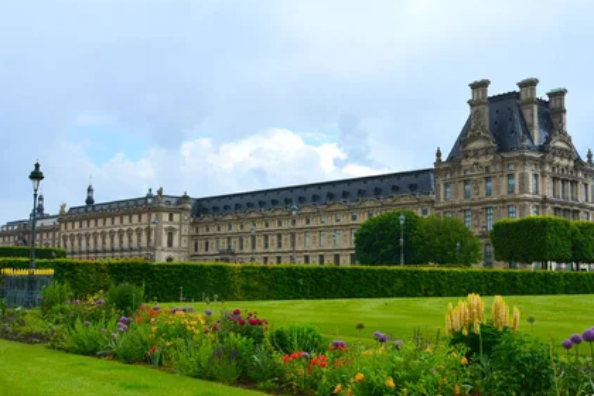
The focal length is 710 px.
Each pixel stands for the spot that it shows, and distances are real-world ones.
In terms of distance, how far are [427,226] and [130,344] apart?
216 feet

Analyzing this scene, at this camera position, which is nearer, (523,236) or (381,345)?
(381,345)

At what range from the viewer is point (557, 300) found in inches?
1459

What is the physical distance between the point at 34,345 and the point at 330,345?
7201mm

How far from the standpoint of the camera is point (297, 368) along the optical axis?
33.3ft

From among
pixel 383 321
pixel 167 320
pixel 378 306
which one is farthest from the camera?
pixel 378 306

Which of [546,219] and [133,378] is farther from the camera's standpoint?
[546,219]

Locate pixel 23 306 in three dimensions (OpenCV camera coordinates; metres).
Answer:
(-9.05, 3.60, 24.12)

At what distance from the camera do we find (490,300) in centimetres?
4036

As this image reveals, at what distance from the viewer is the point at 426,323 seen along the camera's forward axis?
63.8 ft

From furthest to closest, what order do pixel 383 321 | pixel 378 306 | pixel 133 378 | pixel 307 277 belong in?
1. pixel 307 277
2. pixel 378 306
3. pixel 383 321
4. pixel 133 378

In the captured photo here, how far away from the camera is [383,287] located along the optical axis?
42795mm

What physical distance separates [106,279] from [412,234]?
50.9 meters

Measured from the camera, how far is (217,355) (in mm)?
11033

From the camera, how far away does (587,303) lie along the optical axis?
34.6 m

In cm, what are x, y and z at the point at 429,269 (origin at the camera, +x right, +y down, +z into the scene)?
(861, 466, 4570)

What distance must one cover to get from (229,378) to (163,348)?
2.53 metres

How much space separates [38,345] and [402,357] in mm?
9268

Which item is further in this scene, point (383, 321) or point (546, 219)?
point (546, 219)

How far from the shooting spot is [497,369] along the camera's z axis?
850cm

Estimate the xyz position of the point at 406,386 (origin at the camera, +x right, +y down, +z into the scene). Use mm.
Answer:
(1321, 2278, 8441)

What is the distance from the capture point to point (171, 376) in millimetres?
11156

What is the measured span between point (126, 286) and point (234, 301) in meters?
18.4
